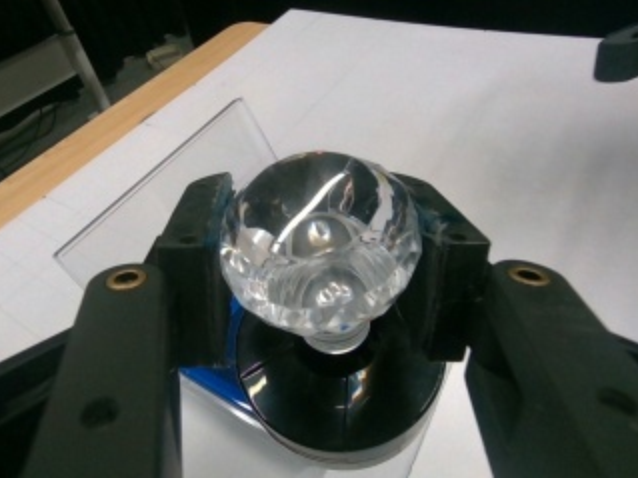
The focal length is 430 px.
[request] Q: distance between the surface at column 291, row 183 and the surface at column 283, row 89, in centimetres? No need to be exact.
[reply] Just about 37 centimetres.
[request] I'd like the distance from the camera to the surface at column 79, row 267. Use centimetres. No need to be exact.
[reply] Estimated at 19 centimetres.
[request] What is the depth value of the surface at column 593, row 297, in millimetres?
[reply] It's about 250 millimetres away.
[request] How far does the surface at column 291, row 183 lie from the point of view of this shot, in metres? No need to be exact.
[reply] The camera is 0.10 metres from the surface at column 291, row 183.
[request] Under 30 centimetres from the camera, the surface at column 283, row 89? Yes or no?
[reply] no
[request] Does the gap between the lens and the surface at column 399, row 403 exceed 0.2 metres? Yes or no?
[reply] no
